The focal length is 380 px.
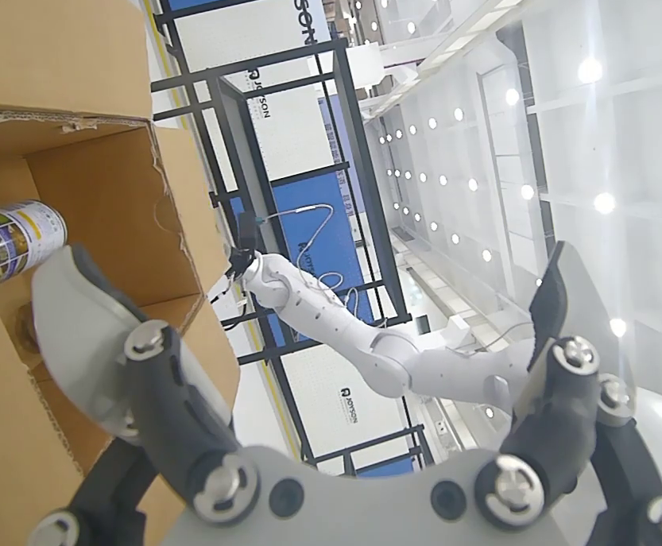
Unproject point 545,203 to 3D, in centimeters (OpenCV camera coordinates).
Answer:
(309.1, -97.7, 511.7)

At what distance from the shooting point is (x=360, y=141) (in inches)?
39.32

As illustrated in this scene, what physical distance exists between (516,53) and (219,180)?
4.62 meters

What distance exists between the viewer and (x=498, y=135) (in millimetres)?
5401

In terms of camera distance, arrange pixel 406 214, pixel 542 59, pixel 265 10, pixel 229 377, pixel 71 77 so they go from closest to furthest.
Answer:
pixel 71 77 < pixel 229 377 < pixel 265 10 < pixel 542 59 < pixel 406 214

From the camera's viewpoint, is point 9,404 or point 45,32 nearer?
point 9,404

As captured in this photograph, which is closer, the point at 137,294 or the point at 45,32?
the point at 45,32

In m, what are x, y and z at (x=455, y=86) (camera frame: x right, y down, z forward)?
(2.046, -3.072, 5.807)

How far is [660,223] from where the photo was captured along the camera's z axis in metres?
3.85

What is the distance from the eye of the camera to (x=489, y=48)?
5.04 m

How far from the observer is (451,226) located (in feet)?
22.61

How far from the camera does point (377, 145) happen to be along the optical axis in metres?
7.08

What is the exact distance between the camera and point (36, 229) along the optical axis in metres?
0.37

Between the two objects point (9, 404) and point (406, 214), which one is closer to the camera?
point (9, 404)

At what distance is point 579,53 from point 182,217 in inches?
212.01

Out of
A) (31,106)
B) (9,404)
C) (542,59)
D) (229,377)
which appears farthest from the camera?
(542,59)

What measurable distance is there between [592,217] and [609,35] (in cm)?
217.4

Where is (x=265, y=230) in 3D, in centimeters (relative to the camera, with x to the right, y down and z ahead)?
(-19.6, -12.9, 115.8)

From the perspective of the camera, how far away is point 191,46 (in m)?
2.75

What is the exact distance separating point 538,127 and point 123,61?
5.87m

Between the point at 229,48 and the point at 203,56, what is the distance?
198 millimetres

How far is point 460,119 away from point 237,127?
583.9 cm

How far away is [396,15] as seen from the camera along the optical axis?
6076 mm
